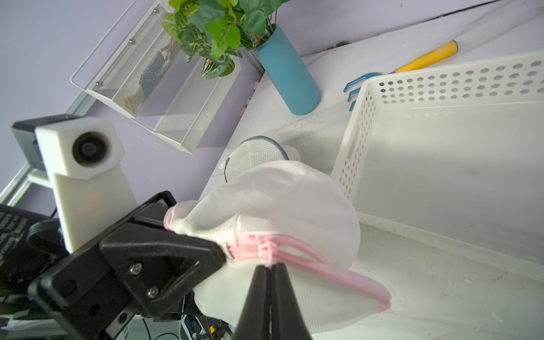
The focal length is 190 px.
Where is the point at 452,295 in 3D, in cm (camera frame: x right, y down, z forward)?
(23.7, 15.6, 24.5)

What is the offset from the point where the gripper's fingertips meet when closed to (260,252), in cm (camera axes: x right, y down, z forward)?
(-0.5, -0.7, 0.8)

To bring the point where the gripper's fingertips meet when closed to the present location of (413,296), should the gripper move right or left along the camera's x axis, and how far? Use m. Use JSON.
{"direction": "right", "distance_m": 0.202}

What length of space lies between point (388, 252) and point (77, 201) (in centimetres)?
37.9

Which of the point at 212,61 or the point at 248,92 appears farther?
the point at 248,92

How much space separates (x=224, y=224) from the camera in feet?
0.394

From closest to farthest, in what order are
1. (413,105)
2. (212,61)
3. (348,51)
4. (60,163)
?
(60,163)
(413,105)
(212,61)
(348,51)

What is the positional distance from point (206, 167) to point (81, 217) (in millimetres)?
640

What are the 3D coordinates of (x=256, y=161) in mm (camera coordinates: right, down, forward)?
(-27, -8, 406)

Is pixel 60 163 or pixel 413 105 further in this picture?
pixel 413 105

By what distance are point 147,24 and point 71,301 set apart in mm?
659

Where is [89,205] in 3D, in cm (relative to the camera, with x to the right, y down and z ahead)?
(-12.5, 2.6, 13.3)

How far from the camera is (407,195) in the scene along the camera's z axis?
321mm

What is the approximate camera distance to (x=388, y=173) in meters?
0.354

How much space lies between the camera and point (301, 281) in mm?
106

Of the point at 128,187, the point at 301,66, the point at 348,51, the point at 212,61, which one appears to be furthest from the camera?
the point at 348,51

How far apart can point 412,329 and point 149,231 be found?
1.114ft

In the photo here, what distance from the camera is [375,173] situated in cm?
36.6

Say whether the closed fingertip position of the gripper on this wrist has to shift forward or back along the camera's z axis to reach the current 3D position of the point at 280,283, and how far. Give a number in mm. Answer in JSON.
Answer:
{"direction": "back", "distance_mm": 17}

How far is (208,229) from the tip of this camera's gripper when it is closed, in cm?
5.1

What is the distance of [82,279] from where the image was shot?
0.380 feet

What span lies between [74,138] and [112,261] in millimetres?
76

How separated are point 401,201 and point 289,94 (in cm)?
34.1

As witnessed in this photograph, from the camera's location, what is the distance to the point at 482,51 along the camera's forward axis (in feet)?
1.148

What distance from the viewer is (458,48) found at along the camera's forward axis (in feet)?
1.240

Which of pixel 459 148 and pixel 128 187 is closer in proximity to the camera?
pixel 128 187

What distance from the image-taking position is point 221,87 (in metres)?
0.596
